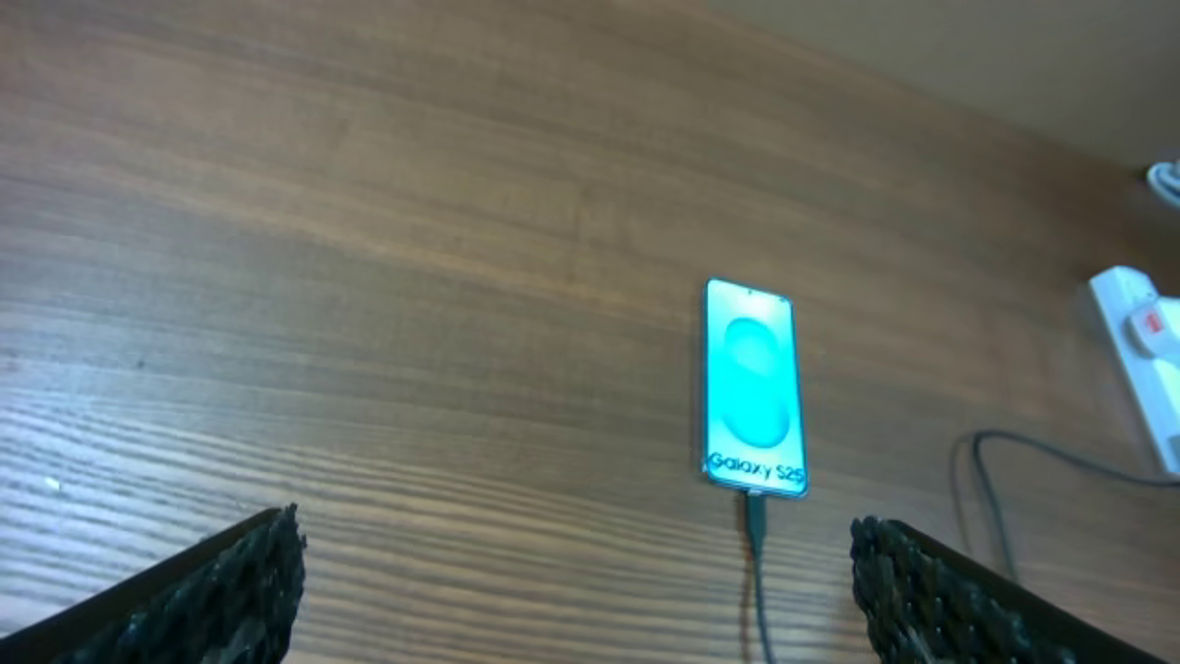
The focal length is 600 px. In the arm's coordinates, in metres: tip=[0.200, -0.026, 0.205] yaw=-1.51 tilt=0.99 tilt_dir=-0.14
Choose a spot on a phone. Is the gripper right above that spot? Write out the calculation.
Phone: pixel (756, 454)
Going straight down, the gripper lands at: (443, 622)
Gap right in the picture ≈ 0.176 m
Gap up in the picture ≈ 0.098 m
Picture right, in the arm's axes = (cos(yaw), sin(yaw)) = (cos(-1.51), sin(-1.51)) = (0.061, -0.998)
Picture up, in the arm's axes = (-sin(yaw), cos(yaw)) = (0.998, 0.061)
Move = gap right × picture right + gap up × picture up = 0.176 × (0.061, -0.998) + 0.098 × (0.998, 0.061) = (0.109, -0.170) m
New position = tip + move = (0.200, -0.026) + (0.109, -0.170) = (0.309, -0.196) m
Distance to move = √(0.109² + (-0.170)²) = 0.202 m
Lined up (within 0.02 m)? 0.202 ≥ 0.02, so no
